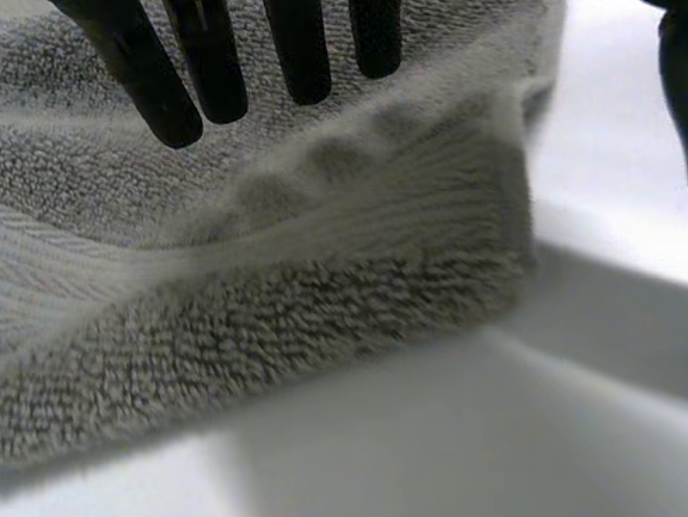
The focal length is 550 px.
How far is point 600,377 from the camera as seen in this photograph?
0.497ft

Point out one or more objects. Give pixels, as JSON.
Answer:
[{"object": "towel", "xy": [287, 281]}]

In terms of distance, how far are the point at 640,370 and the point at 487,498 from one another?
0.184 ft

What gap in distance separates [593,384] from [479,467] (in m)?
0.040

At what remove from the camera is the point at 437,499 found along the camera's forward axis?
0.491 ft

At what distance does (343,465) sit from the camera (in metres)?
0.160

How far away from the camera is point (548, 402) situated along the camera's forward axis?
0.153 m

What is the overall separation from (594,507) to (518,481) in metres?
0.020

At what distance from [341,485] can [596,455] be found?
0.233 ft

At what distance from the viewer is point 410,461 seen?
156 millimetres

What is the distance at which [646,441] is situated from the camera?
5.59 inches

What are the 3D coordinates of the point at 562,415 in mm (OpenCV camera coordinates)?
(61, 44, 150)

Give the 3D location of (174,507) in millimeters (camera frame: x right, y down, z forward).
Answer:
(-50, 74, 167)

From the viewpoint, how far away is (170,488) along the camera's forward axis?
0.558ft

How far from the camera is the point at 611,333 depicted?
0.156 metres

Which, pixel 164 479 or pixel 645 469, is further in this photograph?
pixel 164 479
